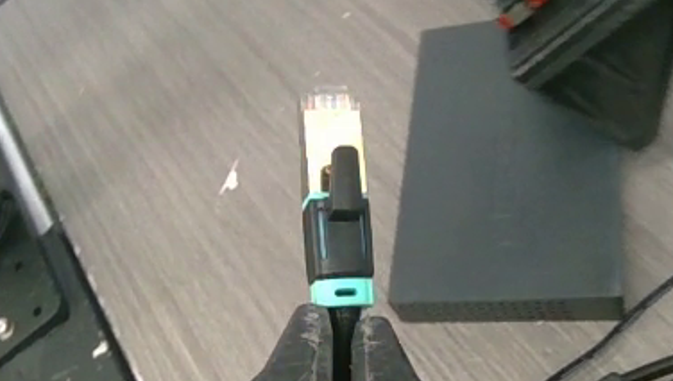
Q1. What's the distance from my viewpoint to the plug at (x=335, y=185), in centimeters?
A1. 14.2 centimeters

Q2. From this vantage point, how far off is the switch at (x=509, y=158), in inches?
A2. 13.9 inches

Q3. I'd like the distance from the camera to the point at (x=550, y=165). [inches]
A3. 13.5 inches

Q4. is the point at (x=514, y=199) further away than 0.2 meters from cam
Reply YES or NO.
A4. YES

